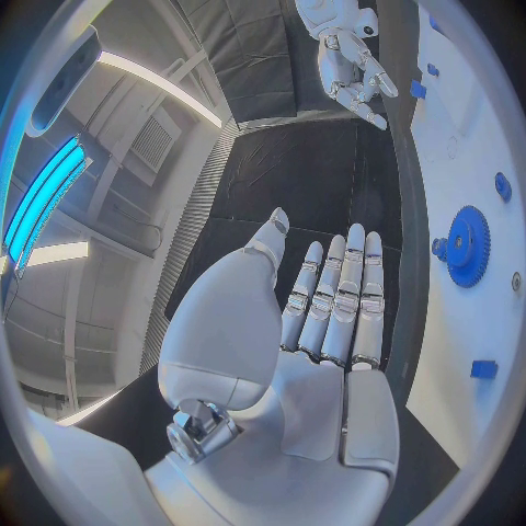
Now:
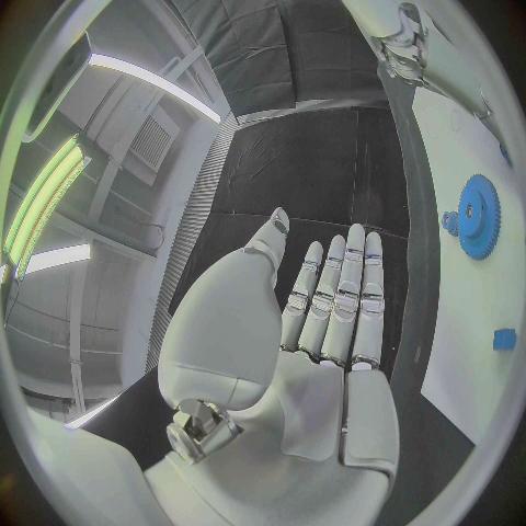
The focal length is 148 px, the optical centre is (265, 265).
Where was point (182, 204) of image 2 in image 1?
[181, 206]
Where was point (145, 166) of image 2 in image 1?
[145, 166]
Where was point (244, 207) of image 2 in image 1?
[243, 213]
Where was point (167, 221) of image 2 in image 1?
[165, 223]
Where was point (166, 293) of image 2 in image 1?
[162, 294]
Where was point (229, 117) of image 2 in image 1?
[230, 123]
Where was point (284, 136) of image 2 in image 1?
[284, 144]
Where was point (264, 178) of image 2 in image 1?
[263, 185]
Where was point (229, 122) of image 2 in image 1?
[230, 127]
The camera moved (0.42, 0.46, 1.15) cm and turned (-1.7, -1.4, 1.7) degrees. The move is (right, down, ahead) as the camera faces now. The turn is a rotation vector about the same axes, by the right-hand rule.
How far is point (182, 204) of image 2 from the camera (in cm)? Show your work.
In image 1: (181, 206)
Lens distortion: too large to triangulate
Estimated depth: about 146.4 cm
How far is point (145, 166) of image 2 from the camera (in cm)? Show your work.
In image 1: (145, 166)
Lens distortion: too large to triangulate
Estimated depth: about 139.5 cm
